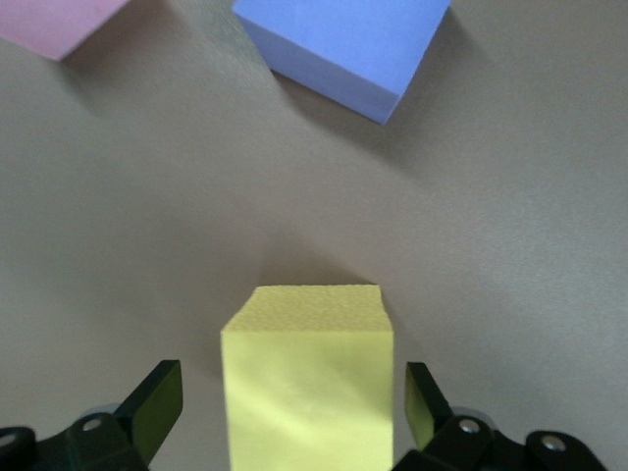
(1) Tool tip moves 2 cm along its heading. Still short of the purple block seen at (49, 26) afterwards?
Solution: No
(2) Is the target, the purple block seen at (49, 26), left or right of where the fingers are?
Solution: left
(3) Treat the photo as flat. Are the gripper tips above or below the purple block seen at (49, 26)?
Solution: Below
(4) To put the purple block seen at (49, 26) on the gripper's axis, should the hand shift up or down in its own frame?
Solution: up
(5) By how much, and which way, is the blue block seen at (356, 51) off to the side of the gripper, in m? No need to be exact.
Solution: right by 0.02
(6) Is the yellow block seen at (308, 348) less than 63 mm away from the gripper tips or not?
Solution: Yes
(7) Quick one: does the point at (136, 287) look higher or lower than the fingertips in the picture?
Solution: Higher
